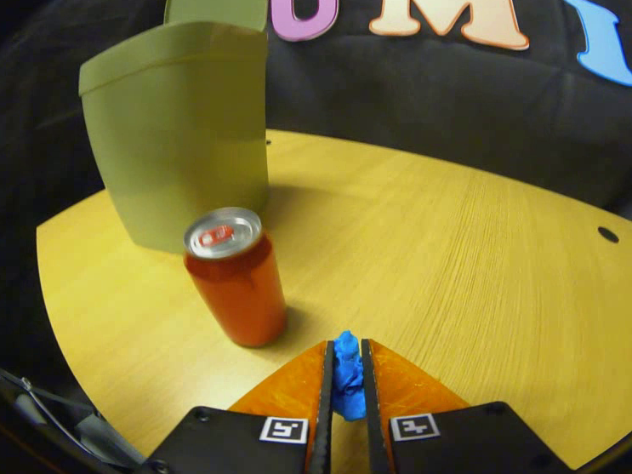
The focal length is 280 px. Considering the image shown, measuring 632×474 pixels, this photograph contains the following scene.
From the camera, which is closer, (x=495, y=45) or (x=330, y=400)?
(x=330, y=400)

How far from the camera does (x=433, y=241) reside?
0.31 meters

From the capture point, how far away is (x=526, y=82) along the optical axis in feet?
1.11

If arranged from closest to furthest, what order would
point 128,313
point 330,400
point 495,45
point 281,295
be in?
point 330,400 → point 281,295 → point 128,313 → point 495,45

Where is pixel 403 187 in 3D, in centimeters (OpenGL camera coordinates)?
(15.0, 9.6, -44.1)

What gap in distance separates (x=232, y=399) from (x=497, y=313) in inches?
9.75

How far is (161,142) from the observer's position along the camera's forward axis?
0.682ft

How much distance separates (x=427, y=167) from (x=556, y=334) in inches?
17.76

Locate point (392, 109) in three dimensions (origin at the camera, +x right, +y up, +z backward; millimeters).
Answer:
(174, 342, -556)

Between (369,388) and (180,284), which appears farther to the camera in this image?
(180,284)

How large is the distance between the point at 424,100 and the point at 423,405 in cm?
63.0

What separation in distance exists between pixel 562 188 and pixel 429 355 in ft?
1.88

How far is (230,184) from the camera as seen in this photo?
293mm

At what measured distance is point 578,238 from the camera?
0.29 metres

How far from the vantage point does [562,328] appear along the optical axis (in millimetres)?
174

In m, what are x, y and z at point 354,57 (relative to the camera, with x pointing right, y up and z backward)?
(0.078, 0.491, -0.516)

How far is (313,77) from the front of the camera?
23.93 inches

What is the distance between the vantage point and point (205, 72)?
187 mm

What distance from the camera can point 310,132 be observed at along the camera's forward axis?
2.376 feet

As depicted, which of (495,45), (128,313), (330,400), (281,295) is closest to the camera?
(330,400)

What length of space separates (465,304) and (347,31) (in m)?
0.70

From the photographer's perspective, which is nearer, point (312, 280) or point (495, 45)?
point (312, 280)

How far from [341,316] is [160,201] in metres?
0.23
